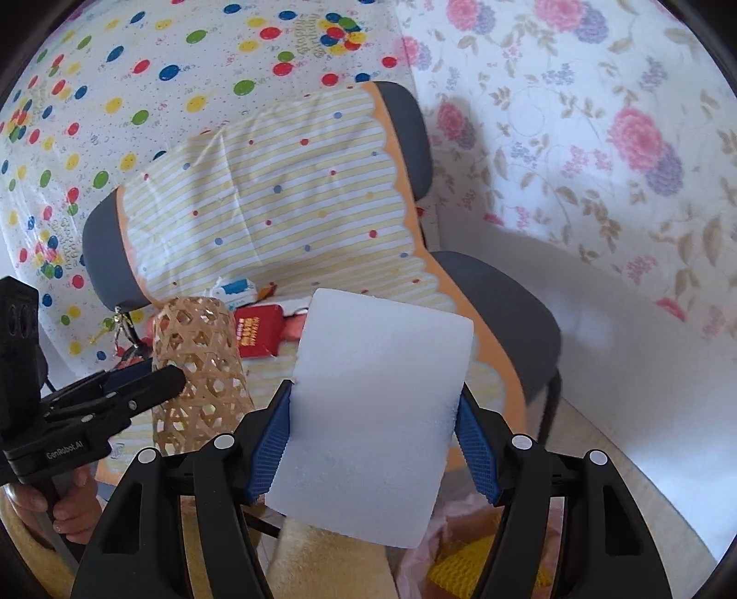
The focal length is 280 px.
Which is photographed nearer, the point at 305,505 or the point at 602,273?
the point at 305,505

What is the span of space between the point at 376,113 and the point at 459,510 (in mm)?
649

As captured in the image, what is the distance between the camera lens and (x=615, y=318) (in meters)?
0.424

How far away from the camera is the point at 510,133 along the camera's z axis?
475mm

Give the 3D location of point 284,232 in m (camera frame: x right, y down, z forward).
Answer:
(-0.152, -0.144, 0.468)

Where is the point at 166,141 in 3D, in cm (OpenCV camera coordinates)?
(-49.1, -41.4, 44.8)

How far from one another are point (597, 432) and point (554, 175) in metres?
0.652

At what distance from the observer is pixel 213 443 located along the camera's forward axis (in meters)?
0.069

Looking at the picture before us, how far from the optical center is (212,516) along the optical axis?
0.143ft

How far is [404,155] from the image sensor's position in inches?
17.60

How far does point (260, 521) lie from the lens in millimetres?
304

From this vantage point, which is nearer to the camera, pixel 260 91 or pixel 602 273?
pixel 602 273

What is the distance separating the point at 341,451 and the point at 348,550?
25.4cm

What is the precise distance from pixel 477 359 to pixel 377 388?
0.659ft

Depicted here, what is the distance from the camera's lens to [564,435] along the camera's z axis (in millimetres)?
573

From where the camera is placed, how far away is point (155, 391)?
119mm

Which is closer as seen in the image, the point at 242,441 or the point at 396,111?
the point at 242,441
